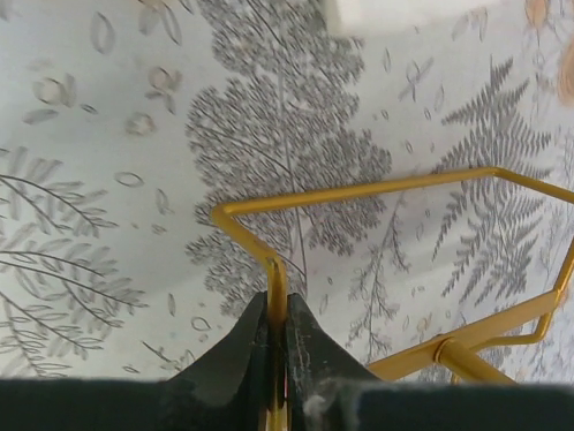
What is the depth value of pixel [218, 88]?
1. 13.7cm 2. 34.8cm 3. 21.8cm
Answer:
1.
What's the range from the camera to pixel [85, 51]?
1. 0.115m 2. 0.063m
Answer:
1.
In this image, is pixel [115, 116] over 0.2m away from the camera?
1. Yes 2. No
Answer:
2.
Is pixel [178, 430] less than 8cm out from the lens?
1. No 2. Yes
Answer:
2.
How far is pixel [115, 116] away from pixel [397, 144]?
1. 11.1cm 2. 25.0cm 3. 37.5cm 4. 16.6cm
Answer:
1.
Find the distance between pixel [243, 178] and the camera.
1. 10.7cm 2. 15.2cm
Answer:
2.
